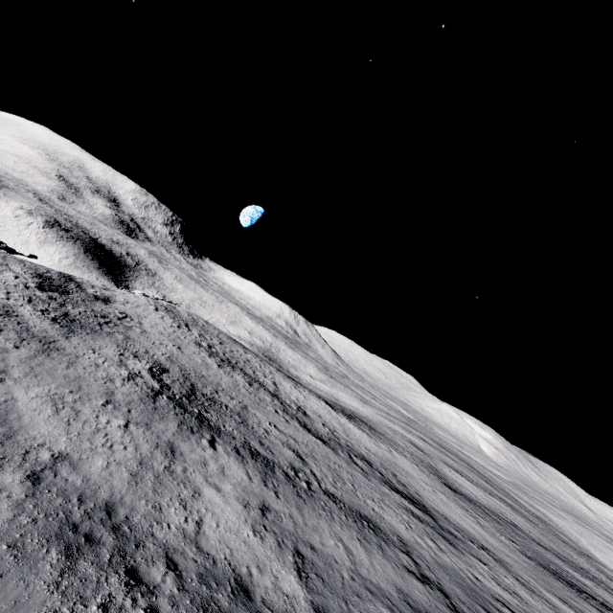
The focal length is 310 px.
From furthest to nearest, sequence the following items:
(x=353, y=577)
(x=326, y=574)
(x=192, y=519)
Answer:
(x=353, y=577), (x=326, y=574), (x=192, y=519)

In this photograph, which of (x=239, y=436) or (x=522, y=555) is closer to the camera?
(x=239, y=436)

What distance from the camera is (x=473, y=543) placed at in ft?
77.6

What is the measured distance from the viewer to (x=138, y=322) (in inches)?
1166

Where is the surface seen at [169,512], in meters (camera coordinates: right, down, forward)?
(-4.13, 6.21, 9.22)

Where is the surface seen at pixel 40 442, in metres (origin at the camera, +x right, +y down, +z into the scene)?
(-7.80, 4.00, 8.99)

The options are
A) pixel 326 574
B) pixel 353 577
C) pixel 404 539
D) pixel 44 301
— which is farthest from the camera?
pixel 44 301

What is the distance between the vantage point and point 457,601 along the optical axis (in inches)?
521

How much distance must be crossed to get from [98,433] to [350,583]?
33.3 feet

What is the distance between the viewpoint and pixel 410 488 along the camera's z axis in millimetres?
29484

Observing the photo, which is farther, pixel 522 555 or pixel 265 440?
pixel 522 555

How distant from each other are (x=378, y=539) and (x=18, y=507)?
14618mm

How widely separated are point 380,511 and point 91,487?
1658 centimetres

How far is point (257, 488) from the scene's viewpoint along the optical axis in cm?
1317

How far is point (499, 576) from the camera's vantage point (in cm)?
1967

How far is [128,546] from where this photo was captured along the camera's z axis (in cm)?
742

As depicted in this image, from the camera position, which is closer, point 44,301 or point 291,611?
point 291,611

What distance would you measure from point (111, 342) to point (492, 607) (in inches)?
1027

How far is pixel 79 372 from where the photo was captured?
14.4m

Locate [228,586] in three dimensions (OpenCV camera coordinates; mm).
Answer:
(-1982, 7113, 7781)

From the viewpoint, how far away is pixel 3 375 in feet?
36.1

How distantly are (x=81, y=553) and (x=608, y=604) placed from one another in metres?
47.6

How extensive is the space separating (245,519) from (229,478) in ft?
7.71
